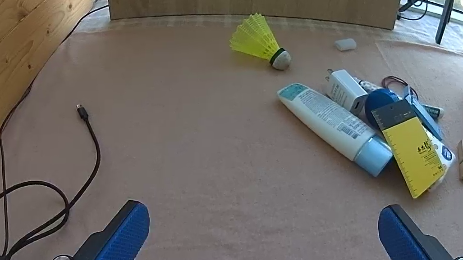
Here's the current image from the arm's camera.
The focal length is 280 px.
Should a gripper that must stay clear of the yellow shuttlecock avoid moving right from the tube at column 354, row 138, as seen by the camera?

No

Using top-left origin pixel coordinates, which of the tube or the yellow shuttlecock has the maximum vertical coordinate?

The tube

Reading the image from its right edge, does the yellow shuttlecock come later than the tube?

Yes

